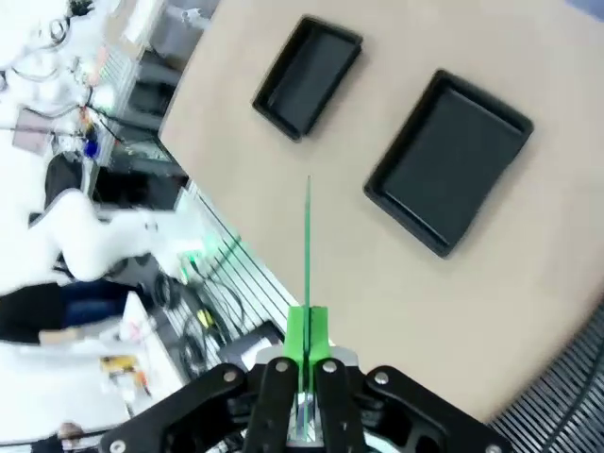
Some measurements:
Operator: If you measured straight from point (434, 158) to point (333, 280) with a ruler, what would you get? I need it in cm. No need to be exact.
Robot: ~22 cm
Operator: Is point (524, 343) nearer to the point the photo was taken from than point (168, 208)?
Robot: Yes
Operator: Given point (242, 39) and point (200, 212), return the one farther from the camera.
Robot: Point (200, 212)
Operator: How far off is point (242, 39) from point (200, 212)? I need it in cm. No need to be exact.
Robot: ~49 cm
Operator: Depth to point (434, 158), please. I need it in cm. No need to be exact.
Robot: ~39 cm
